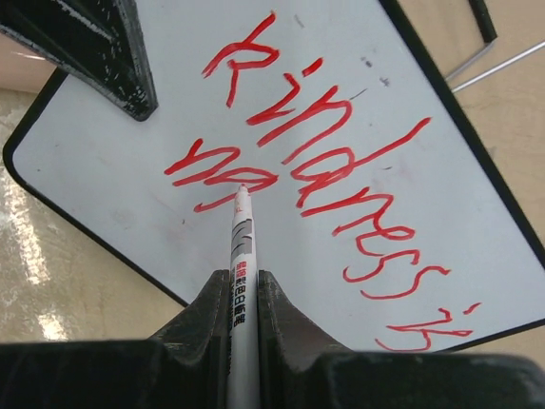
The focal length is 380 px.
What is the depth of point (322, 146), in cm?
18.0
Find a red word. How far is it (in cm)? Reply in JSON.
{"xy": [423, 328], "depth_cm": 25.3}
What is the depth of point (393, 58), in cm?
15.2
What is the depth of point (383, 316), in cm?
25.0
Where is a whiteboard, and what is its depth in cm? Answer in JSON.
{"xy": [408, 197], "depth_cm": 19.1}
